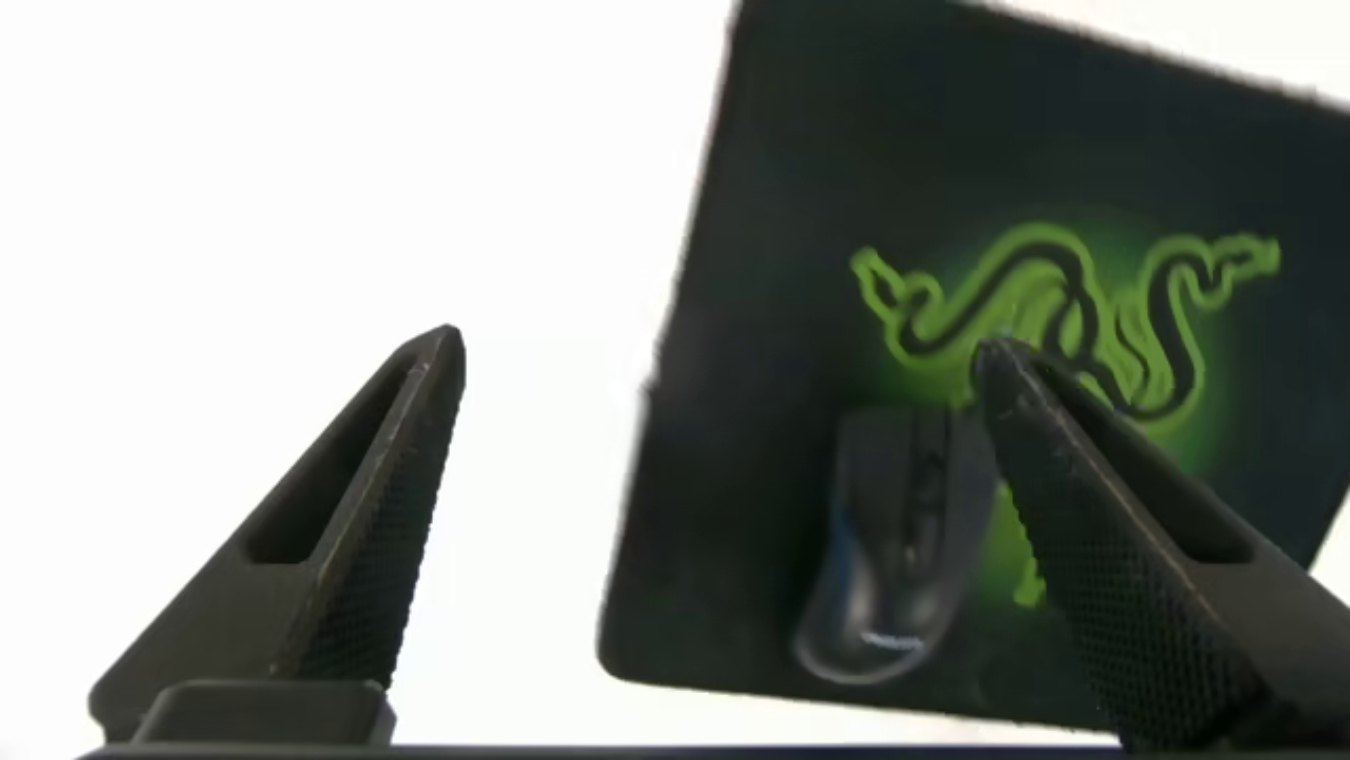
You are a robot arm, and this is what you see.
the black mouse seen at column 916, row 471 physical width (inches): 2
